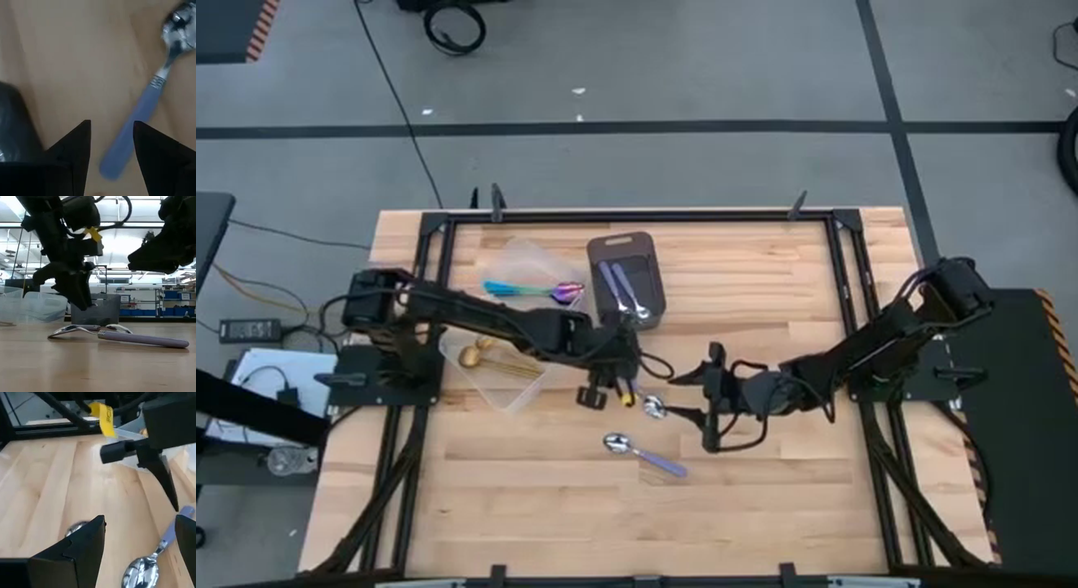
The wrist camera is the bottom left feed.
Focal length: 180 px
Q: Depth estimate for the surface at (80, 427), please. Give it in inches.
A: Roughly 21.0 inches.
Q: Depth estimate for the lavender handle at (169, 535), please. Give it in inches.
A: Roughly 8.7 inches.
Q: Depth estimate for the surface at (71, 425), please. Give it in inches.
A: Roughly 21.9 inches.
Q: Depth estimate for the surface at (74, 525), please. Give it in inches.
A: Roughly 10.5 inches.
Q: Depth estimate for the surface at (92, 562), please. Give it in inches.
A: Roughly 3.1 inches.
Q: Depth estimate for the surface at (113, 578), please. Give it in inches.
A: Roughly 7.7 inches.
